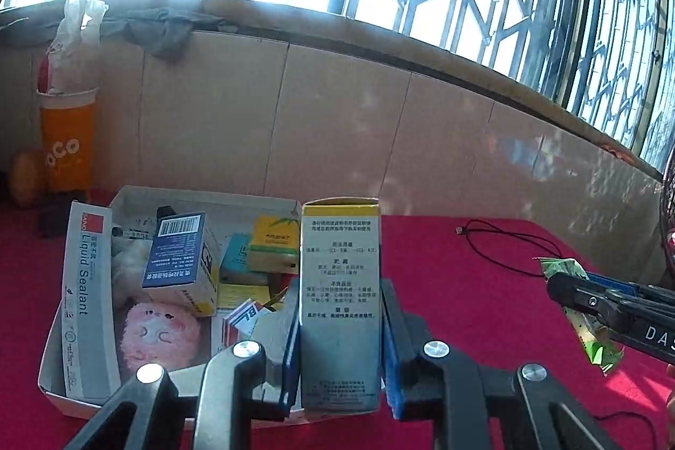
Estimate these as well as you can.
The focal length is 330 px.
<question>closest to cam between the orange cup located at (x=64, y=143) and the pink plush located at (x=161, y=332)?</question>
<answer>The pink plush.</answer>
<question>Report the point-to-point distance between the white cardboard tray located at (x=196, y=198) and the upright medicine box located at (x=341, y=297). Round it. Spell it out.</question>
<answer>Thirty-seven centimetres.</answer>
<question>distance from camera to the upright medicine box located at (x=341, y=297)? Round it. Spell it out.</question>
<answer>Ten centimetres.</answer>
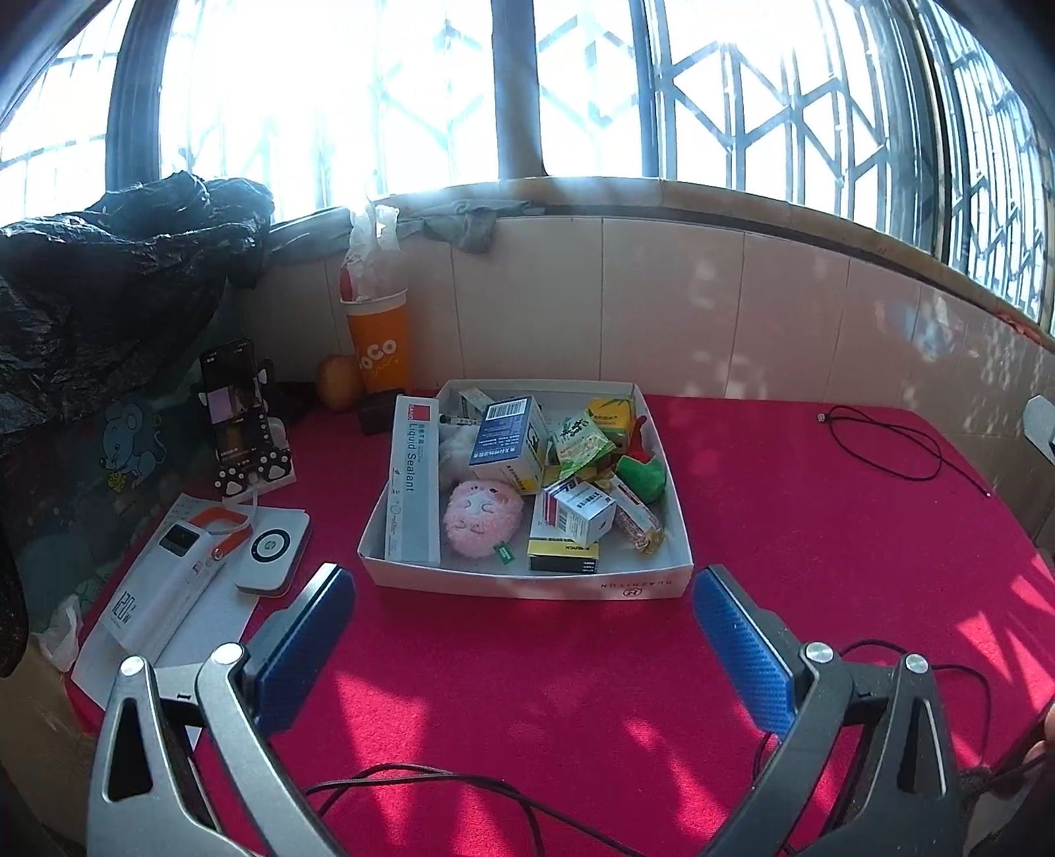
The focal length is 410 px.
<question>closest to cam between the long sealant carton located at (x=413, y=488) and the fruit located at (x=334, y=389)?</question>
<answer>The long sealant carton.</answer>
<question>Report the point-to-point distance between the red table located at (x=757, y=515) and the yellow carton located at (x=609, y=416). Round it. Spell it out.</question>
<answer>Eighteen centimetres.</answer>
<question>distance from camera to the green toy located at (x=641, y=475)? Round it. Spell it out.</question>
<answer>Thirty-five centimetres.</answer>
